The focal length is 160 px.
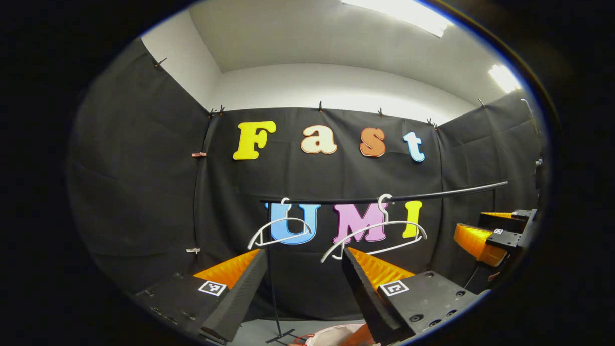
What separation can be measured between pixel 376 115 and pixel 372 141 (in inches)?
12.46

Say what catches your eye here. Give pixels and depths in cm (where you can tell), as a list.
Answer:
- black rail [385, 198]: 42.7 cm
- white laundry hamper [330, 336]

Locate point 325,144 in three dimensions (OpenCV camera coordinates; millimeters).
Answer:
(122, -218, 1074)

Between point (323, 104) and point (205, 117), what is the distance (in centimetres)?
94.9

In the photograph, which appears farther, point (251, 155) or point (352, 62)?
point (352, 62)

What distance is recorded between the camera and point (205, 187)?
0.898 meters

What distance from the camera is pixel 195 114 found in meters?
0.849

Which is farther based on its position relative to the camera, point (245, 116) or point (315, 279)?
point (245, 116)

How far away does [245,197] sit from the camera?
0.941 meters

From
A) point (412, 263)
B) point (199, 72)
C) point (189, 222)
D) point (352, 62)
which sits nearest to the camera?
point (189, 222)

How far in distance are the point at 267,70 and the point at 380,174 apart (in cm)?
226.9

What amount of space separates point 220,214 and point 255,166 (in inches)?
16.62

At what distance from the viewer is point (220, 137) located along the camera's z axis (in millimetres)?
1026

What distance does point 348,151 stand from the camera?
1074 millimetres

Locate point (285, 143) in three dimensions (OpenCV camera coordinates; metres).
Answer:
(-0.150, -0.224, 1.060)

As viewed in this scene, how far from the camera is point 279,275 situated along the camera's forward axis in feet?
2.652

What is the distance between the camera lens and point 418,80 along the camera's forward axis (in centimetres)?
186.3

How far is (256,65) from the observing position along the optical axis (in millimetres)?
1940
